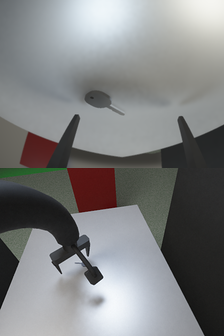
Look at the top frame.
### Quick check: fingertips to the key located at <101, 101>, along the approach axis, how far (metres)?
0.01

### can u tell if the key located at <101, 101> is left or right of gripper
left

